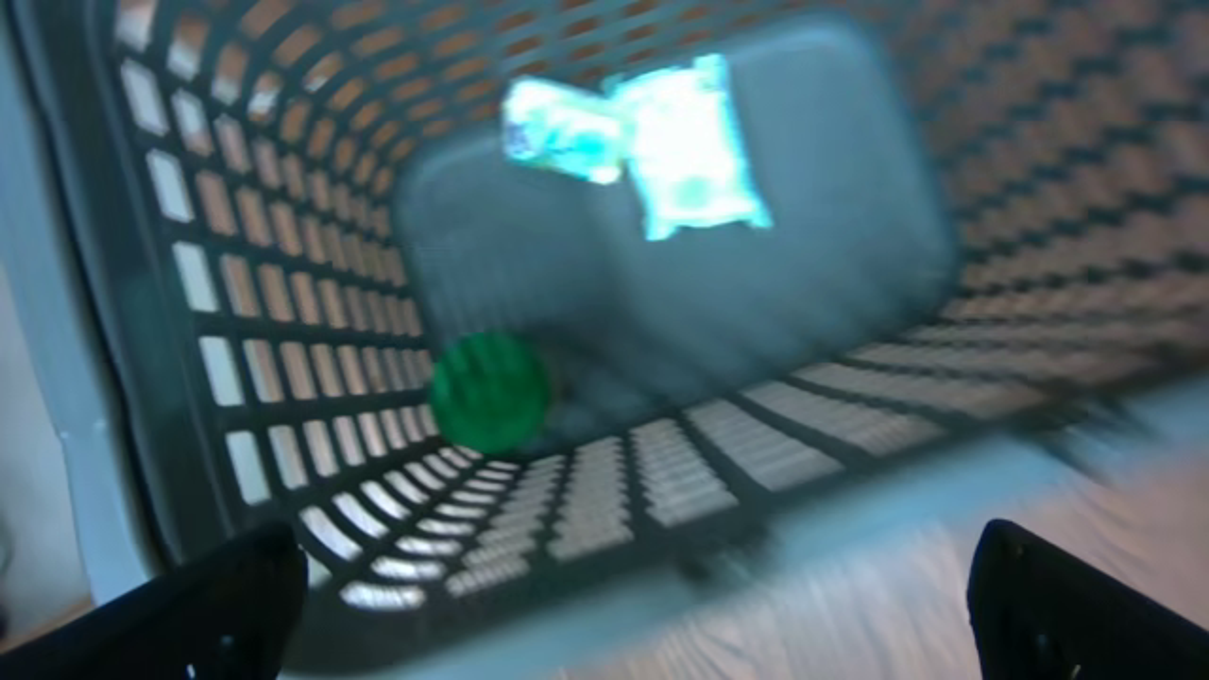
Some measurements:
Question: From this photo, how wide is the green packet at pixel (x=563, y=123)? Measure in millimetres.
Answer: 53 mm.

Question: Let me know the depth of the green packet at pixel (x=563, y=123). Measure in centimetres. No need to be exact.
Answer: 38 cm.

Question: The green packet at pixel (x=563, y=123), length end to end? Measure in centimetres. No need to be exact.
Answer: 8 cm.

